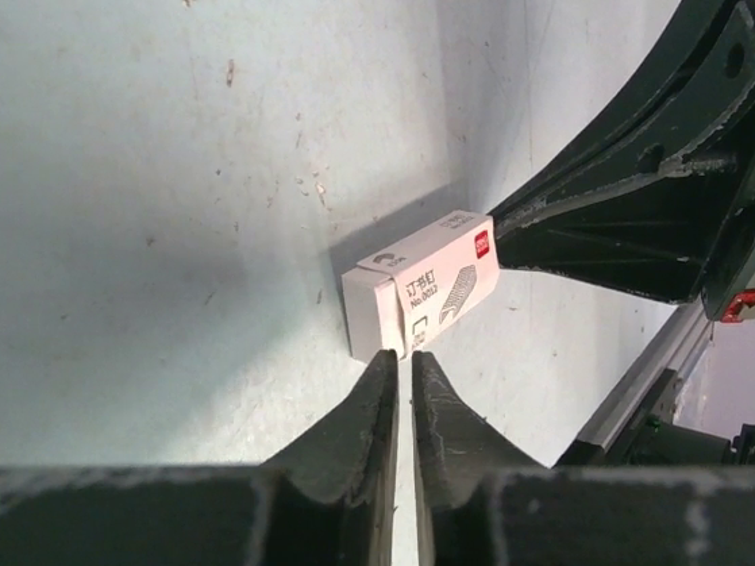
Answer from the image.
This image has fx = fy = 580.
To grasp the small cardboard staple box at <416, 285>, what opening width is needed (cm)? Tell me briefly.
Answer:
Close to 3.1 centimeters.
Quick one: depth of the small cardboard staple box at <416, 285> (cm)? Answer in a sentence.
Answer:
The small cardboard staple box at <416, 285> sits about 17.2 centimeters away.
